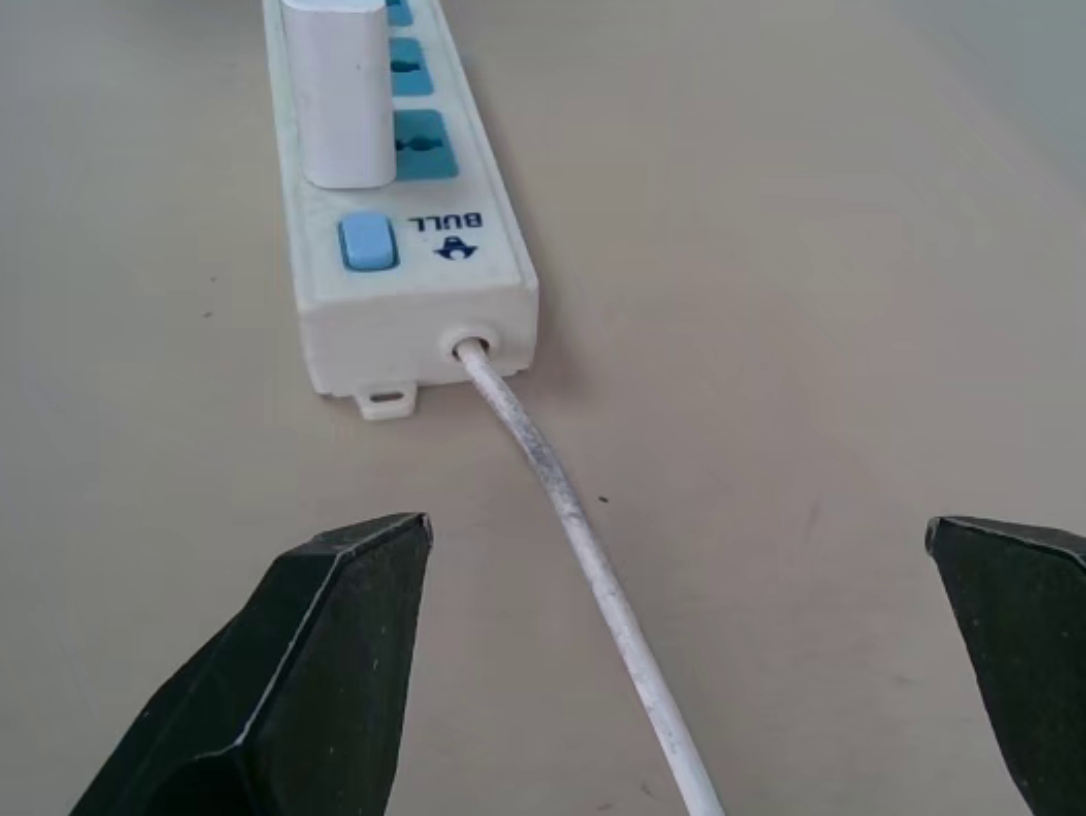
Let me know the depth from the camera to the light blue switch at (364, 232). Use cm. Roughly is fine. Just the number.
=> 20
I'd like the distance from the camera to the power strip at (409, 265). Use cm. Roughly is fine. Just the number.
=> 20
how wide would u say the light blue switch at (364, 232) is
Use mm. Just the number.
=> 13
